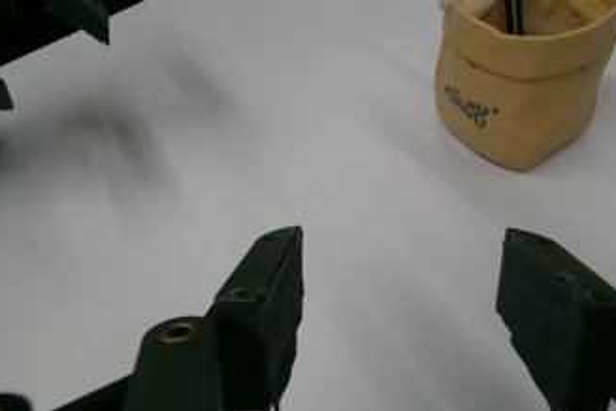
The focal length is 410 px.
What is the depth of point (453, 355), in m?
0.168
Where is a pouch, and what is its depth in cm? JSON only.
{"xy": [526, 80], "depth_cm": 17.1}
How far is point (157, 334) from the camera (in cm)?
6.7
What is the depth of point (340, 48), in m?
0.319
